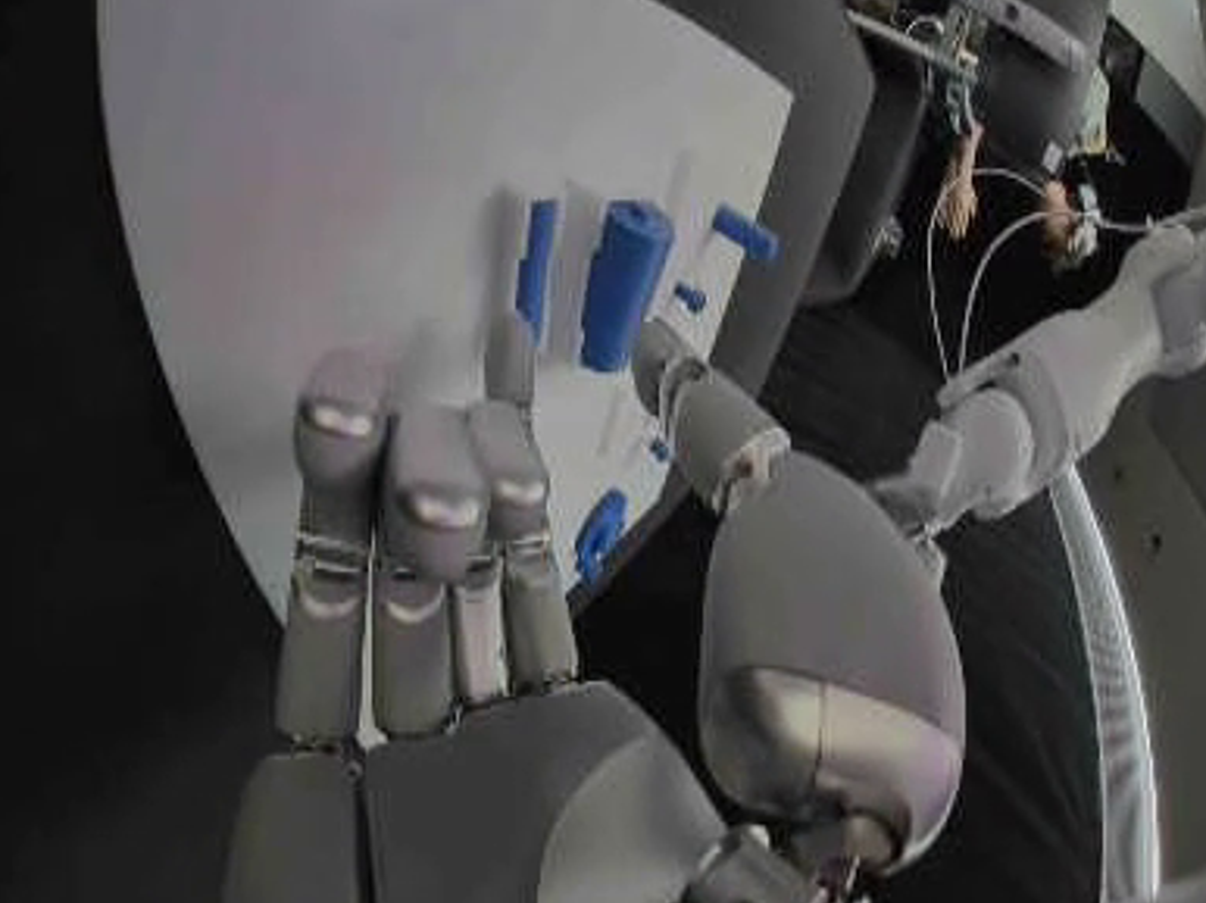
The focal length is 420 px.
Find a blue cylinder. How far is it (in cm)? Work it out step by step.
Position in the image: (635, 235)
Opposite edges: (587, 275), (650, 295)
Size in the image = √((650 − 587)² + (295 − 275)²) = 66 px
Actual size ≈ 2.6 cm
Depth = focal length × actual size ÷ size in the image = 420 × 2.6 ÷ 66 = 16.5 cm
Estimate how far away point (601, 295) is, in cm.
17.0
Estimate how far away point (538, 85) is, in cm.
12.1
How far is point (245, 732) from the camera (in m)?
0.16
